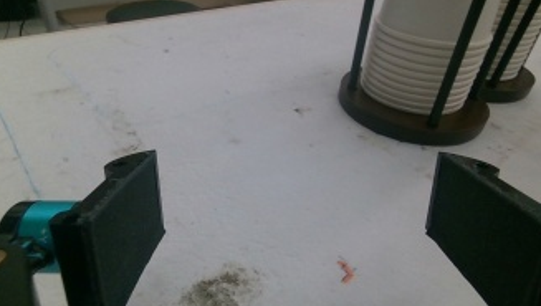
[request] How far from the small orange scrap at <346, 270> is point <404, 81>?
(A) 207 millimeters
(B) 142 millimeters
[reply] (B) 142 millimeters
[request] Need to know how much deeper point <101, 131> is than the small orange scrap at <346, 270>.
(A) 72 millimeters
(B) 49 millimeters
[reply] (A) 72 millimeters
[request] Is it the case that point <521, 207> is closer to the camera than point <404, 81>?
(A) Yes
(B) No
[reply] (A) Yes
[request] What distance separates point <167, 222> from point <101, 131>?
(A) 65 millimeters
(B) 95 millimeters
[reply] (B) 95 millimeters
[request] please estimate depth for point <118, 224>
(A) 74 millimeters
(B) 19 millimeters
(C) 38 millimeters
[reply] (A) 74 millimeters
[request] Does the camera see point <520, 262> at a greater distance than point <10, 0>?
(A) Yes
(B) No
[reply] (B) No
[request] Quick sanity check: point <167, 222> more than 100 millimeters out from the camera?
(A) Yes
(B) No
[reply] (A) Yes
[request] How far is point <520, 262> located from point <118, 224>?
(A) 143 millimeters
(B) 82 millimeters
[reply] (B) 82 millimeters
